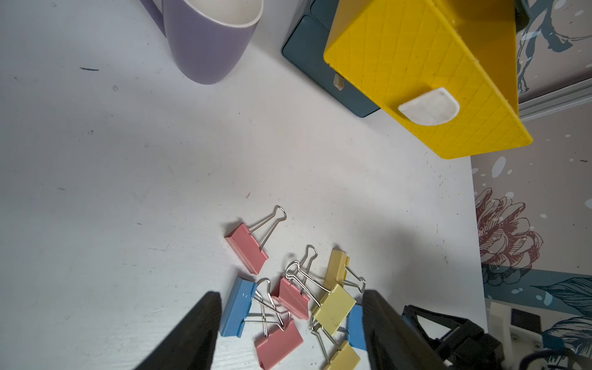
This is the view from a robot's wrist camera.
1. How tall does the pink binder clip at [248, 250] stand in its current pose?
18 millimetres.
